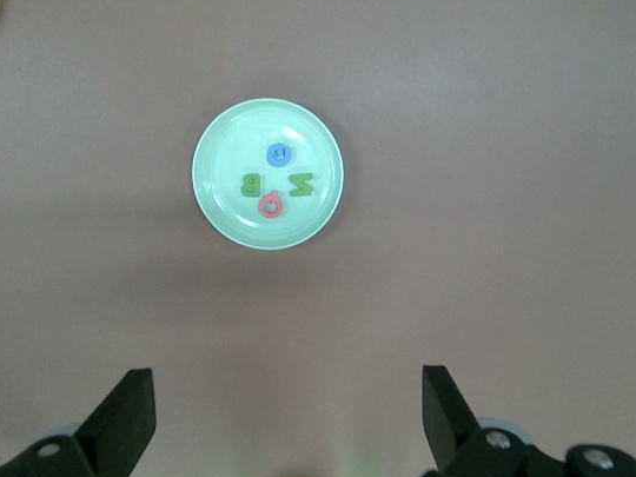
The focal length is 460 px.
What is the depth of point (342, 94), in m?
0.605
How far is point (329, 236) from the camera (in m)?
0.635
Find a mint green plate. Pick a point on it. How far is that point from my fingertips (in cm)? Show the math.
Where the fingertips would meet: pixel (288, 375), depth ≈ 16.4 cm
Mint green plate: pixel (219, 137), depth ≈ 60.6 cm
Forward = object depth − fingertip depth = 60.6 − 16.4 = 44.2 cm
Right of the fingertips ≈ -12.0 cm
Down from the fingertips ≈ -15.5 cm
Total distance = √(forward² + right² + down²) = √(44.2² + (-12.0)² + (-15.5)²) = 48.4 cm
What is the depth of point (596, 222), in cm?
62.5
